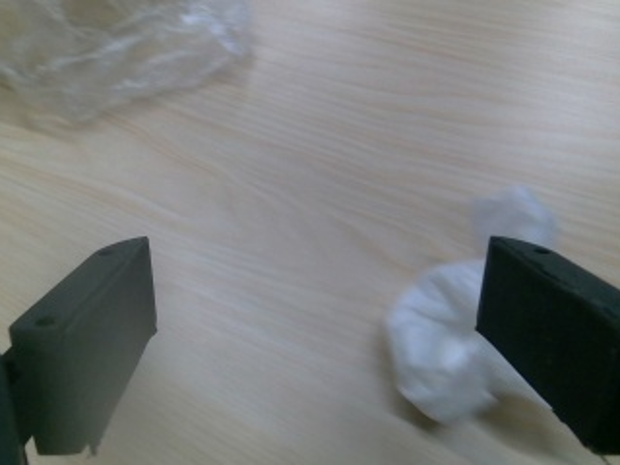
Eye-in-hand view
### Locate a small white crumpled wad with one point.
<444, 351>

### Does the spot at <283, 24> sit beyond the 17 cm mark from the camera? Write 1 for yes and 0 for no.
1

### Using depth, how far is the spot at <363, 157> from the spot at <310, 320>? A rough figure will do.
9 cm

